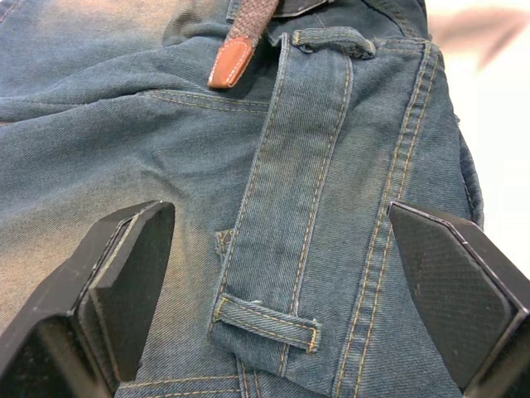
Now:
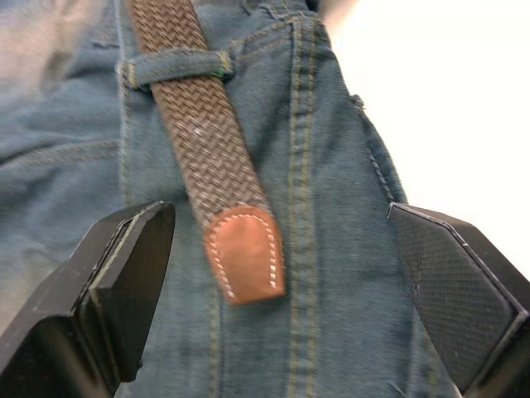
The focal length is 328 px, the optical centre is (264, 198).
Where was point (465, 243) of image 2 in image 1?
on the gripper
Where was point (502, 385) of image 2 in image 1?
on the gripper
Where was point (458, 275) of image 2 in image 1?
on the gripper
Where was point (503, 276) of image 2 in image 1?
on the gripper
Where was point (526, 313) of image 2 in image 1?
on the gripper
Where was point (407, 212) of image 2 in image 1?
on the gripper
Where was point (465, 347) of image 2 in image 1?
on the gripper
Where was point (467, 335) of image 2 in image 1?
on the gripper
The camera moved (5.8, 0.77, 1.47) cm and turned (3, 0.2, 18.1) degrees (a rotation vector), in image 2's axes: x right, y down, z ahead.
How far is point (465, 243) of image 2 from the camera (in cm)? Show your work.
Same point in image 1: it moves with the camera, so can't triangulate
Depth by eye ≈ 6.9 cm
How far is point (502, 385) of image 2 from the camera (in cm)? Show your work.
Same point in image 1: it moves with the camera, so can't triangulate
Depth by eye ≈ 6.0 cm
